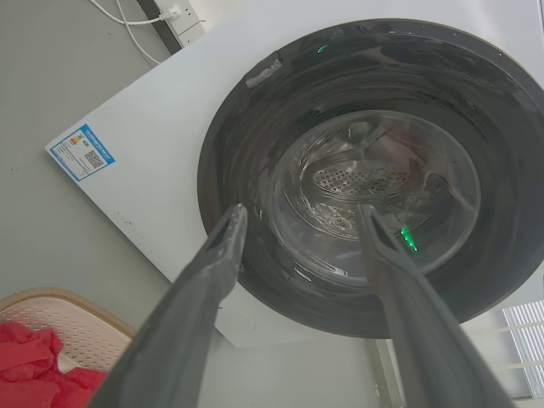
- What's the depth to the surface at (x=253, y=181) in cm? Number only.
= 41.3
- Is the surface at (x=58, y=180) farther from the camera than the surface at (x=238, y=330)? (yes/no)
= No
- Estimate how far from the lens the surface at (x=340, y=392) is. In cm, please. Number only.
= 110.3
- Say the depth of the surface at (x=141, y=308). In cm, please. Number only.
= 59.0
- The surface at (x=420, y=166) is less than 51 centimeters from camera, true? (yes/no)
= Yes
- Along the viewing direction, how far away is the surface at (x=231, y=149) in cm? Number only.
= 38.3
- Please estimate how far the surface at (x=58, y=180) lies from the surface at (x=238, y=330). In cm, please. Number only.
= 48.6
